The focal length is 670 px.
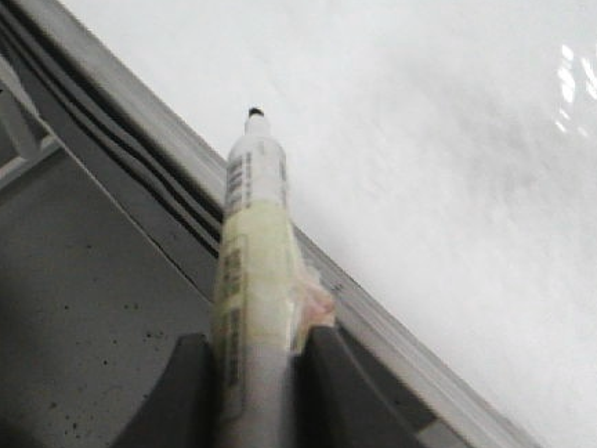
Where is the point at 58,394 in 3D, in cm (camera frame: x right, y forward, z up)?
(-39.7, 110.9, -28.2)

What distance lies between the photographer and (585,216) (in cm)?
25.4

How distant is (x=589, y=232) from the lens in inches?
10.00

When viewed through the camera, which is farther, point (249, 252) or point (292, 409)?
point (249, 252)

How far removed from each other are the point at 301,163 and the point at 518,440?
0.477 ft

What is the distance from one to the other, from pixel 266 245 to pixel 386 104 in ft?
0.557

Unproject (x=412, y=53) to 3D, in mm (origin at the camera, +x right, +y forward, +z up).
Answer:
(45, 272, 68)

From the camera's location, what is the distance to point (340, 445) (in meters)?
0.080

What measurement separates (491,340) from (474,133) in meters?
0.084

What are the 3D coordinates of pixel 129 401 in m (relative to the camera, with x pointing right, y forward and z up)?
(-0.279, 1.112, -0.292)

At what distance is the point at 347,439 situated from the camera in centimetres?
8.1

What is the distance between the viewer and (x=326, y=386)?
3.64 inches

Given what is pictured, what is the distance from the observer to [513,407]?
284 mm

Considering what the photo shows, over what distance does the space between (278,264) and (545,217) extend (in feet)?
0.549

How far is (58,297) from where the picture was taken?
1.180 metres

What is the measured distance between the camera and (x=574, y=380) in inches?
10.59

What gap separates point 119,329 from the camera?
1.163 metres

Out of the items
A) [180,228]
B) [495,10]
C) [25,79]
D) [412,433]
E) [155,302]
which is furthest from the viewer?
[155,302]

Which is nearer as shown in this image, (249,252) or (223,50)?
(249,252)

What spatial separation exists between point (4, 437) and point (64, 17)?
91.2cm

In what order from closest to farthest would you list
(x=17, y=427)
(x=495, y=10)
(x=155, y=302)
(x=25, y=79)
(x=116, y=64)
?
1. (x=495, y=10)
2. (x=116, y=64)
3. (x=25, y=79)
4. (x=17, y=427)
5. (x=155, y=302)

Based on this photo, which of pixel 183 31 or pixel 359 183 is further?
pixel 183 31
